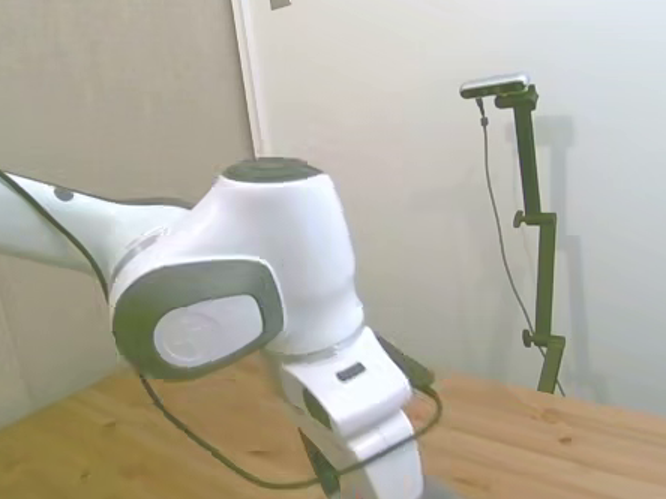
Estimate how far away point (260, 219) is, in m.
0.39
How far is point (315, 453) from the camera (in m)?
0.57
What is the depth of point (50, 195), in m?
0.44
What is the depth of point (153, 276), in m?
0.38
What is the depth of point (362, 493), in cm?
48.5
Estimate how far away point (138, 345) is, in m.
0.38
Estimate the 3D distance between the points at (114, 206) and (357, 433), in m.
0.26
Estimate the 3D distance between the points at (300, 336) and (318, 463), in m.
0.21
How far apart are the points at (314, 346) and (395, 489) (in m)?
0.12
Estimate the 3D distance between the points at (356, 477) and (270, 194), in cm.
23.3
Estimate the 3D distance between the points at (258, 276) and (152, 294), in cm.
6.9
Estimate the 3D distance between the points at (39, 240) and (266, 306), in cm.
18.8
